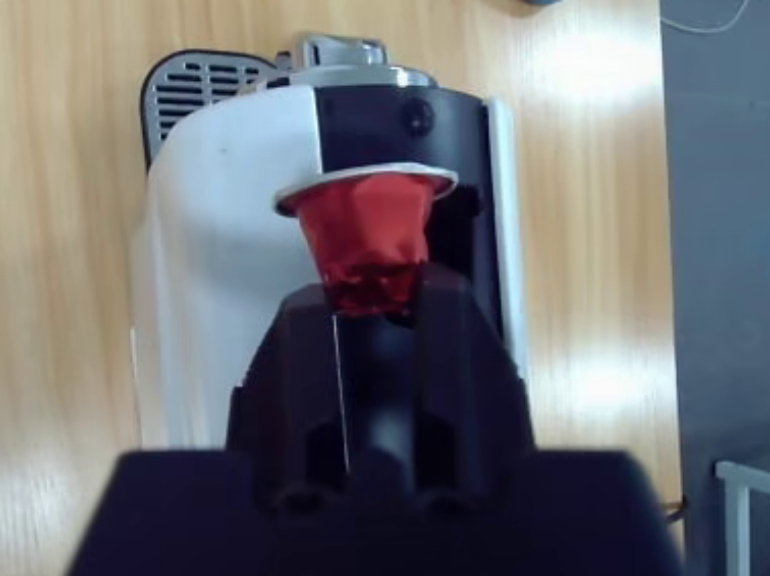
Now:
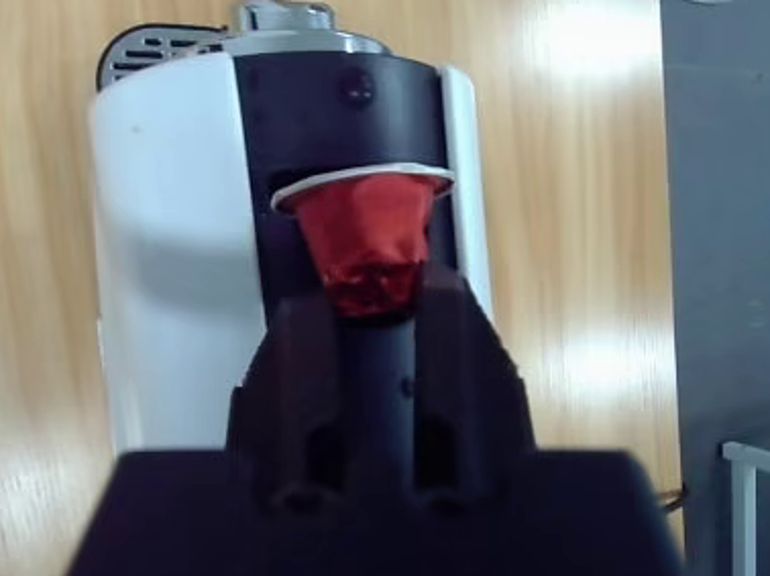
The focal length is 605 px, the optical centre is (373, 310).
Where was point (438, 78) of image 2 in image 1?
[485, 109]
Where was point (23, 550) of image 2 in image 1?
[55, 550]
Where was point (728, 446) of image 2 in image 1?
[721, 465]
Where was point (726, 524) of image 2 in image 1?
[720, 544]
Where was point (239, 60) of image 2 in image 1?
[318, 92]
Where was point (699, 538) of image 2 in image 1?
[696, 552]
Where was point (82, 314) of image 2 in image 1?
[117, 321]
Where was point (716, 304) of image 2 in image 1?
[709, 325]
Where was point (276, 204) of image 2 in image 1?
moved
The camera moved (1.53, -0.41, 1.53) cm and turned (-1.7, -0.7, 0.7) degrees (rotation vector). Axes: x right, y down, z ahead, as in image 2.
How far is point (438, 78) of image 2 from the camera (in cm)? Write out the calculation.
Same point in image 1: (485, 109)
Lens distortion: small
With the camera's turn undone = (485, 109) rotated by (1.7, 0.7, -0.7) degrees = (491, 87)
Shift in x = 491 − 438 = 53 px
Pixels from centre = 491 − 373 = 118 px
Depth = (focal length × move right − pixels from centre × move ahead) ÷ shift = (605 × 1.53 − 118 × 1.53) ÷ 53 = (925.65 − 180.54) ÷ 53 = 745.11 ÷ 53 = 14.1 cm
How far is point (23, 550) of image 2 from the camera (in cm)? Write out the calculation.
Same point in image 1: (55, 550)
Lens distortion: small
With the camera's turn undone = (55, 550) rotated by (1.7, 0.7, -0.7) degrees = (71, 532)
Shift in x = 71 − 23 = 48 px
Pixels from centre = 71 − 373 = -302 px
Depth = (focal length × move right − pixels from centre × move ahead) ÷ shift = (605 × 1.53 − (-302) × 1.53) ÷ 48 = (925.65 − (-462.06)) ÷ 48 = 1387.71 ÷ 48 = 28.9 cm
